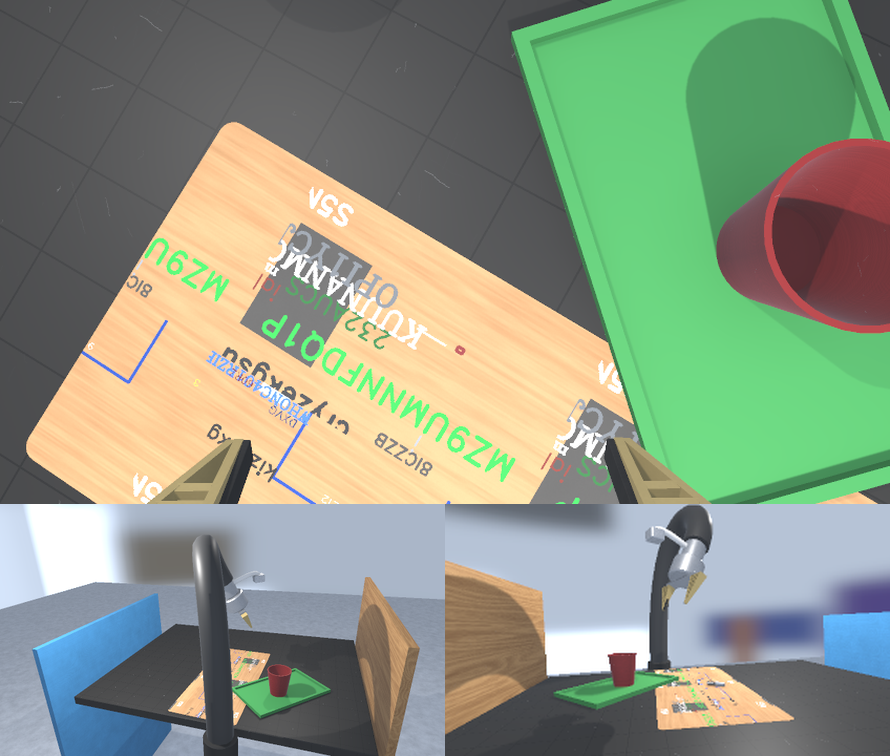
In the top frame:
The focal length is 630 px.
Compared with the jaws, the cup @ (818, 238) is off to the right.
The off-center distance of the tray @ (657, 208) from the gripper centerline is 120 mm right.
